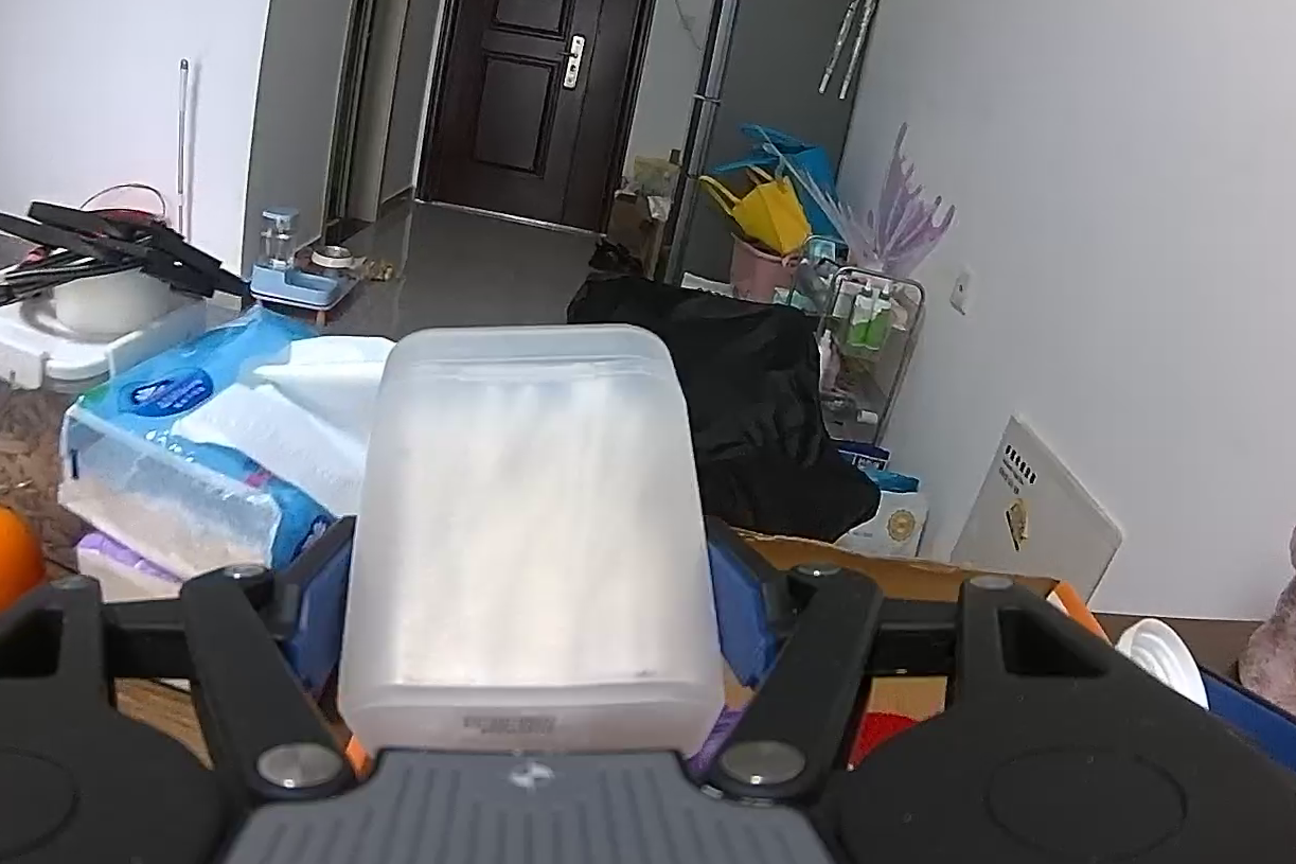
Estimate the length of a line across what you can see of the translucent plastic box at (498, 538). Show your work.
Actual span ≈ 5.4 cm
Endpoints: (356, 538), (704, 540)
Span in pixels = √((704 - 356)² + (540 - 538)²) = 348 px
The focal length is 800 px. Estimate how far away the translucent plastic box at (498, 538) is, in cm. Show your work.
Distance from the camera = focal length × actual span / span in pixels = 800 × 5.4 / 348 = 12.4 cm
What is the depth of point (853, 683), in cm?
7.2
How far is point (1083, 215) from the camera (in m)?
1.15
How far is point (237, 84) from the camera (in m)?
2.36
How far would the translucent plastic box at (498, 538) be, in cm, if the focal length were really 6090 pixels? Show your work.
Distance from the camera = focal length × actual span / span in pixels = 6090 × 5.4 / 348 = 94.5 cm
